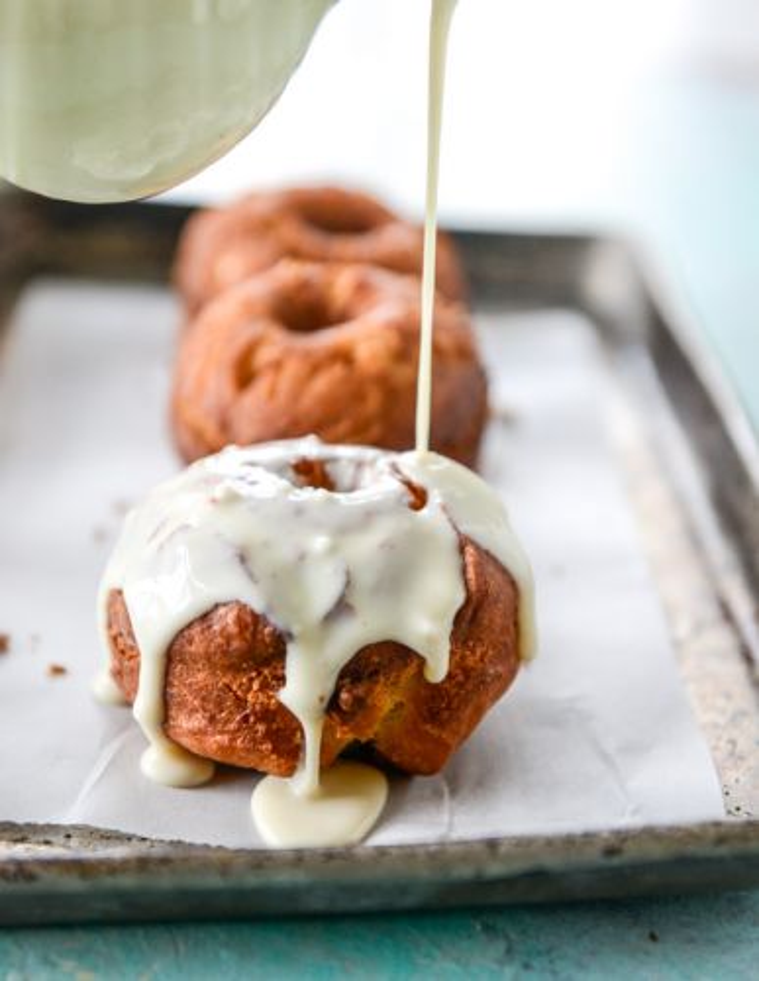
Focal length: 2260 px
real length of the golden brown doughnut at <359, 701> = 3.1 inches
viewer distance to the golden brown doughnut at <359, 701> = 17.8 inches
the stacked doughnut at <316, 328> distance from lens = 23.3 inches
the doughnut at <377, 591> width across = 3.4 inches
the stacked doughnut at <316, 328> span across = 3.1 inches
